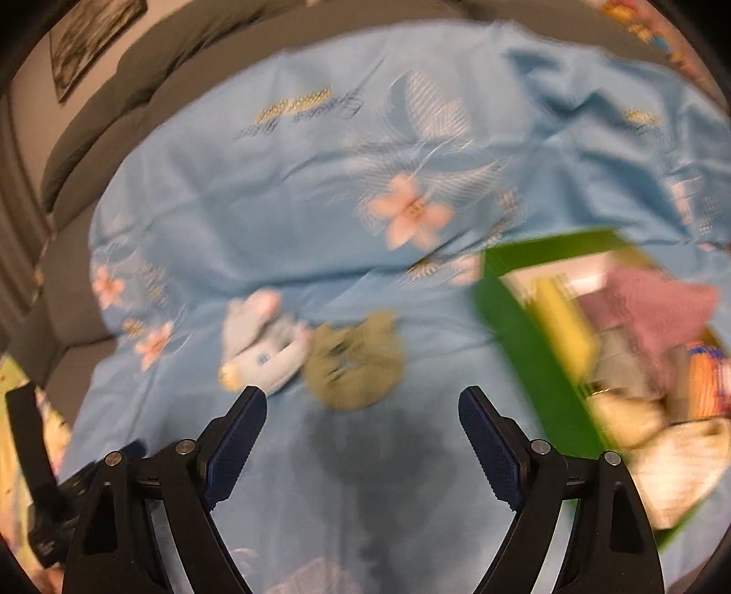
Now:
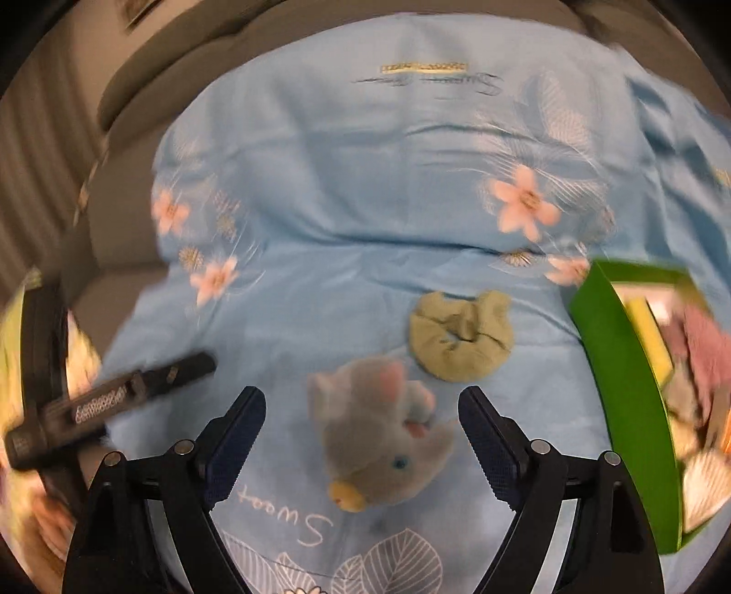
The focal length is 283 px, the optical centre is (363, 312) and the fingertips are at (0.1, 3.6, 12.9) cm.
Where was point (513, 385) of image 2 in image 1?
[413, 404]
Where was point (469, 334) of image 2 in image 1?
[358, 360]
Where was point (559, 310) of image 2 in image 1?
[466, 312]
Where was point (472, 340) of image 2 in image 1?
[360, 365]
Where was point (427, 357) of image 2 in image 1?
[321, 391]
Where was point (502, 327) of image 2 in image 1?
[389, 347]
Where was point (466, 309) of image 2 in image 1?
[352, 335]
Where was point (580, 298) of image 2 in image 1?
[486, 294]
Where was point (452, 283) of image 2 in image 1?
[349, 311]
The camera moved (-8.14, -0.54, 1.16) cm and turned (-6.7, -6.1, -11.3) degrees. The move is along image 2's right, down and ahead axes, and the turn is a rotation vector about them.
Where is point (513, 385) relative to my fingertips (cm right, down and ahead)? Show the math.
Same point in image 1: (413, 404)
Lens distortion: too large to triangulate
Depth ≈ 22.4 cm
Right of the camera ≈ 13.6 cm
Down from the camera ≈ 6.6 cm
From the fingertips = (right, down, depth) − fingertips = (13.6, 6.6, 22.4) − (0.1, 3.6, 12.9) = (13.5, 3.0, 9.5) cm
Between the fingers? no
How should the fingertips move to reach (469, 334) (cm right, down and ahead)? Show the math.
Same point in image 1: (358, 360)
Lens distortion: too large to triangulate
Depth ≈ 25.3 cm
Right of the camera ≈ 10.1 cm
Down from the camera ≈ 2.1 cm
From the fingertips = (right, down, depth) − fingertips = (10.1, 2.1, 25.3) − (0.1, 3.6, 12.9) = (10.0, -1.5, 12.4) cm
Between the fingers? no
